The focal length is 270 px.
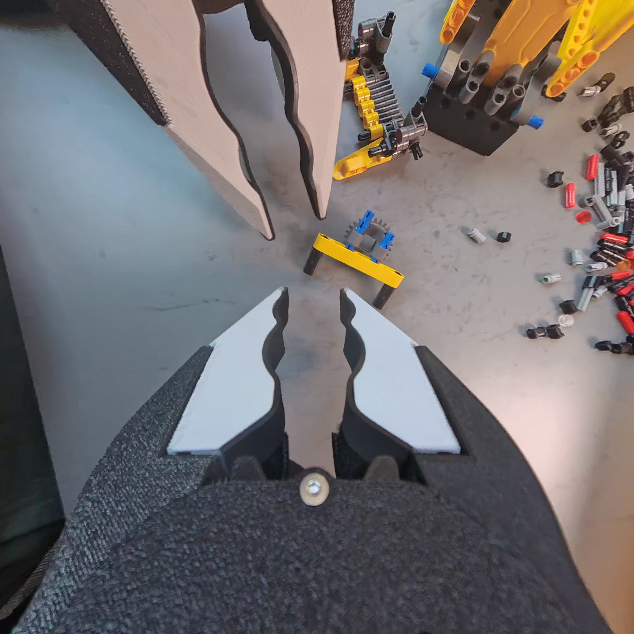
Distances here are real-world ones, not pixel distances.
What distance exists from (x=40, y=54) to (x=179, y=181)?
109 millimetres

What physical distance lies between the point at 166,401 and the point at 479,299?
0.183 meters

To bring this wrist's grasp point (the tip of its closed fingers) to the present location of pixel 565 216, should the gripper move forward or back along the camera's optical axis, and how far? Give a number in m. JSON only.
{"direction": "forward", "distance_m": 0.028}

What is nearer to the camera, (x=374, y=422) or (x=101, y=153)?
(x=374, y=422)

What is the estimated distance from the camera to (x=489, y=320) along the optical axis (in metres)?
0.175

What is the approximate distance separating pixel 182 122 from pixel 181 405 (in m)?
0.101

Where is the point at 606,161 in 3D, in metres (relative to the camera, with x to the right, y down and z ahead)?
(0.200, -0.108, 0.184)

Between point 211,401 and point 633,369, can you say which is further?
point 633,369

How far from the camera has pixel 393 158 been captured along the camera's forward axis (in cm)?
17.4

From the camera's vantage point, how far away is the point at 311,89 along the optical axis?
104 millimetres

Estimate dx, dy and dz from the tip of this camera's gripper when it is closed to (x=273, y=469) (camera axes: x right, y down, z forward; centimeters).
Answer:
(-2.5, 10.3, 0.2)

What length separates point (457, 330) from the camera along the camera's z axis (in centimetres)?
17.3

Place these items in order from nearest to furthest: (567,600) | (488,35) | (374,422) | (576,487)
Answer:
(567,600) < (374,422) < (488,35) < (576,487)

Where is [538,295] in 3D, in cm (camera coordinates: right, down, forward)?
(14.8, -1.5, 17.8)

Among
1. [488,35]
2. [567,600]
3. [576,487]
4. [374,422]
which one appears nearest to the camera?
[567,600]

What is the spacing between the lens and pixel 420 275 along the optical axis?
17.3 cm

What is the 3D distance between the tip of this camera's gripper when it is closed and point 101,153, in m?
0.154

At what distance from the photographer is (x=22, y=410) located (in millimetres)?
152

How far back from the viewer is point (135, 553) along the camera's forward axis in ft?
0.142

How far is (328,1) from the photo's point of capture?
9.0cm

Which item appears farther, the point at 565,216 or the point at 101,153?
the point at 565,216

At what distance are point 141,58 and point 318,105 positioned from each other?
62 millimetres

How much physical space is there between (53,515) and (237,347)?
0.593ft

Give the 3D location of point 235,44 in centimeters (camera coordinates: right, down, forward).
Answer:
(-5.1, -17.2, 16.8)

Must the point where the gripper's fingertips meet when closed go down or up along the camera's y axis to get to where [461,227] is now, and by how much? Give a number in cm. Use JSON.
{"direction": "up", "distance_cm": 4.5}

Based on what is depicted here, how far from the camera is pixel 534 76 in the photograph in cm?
14.6
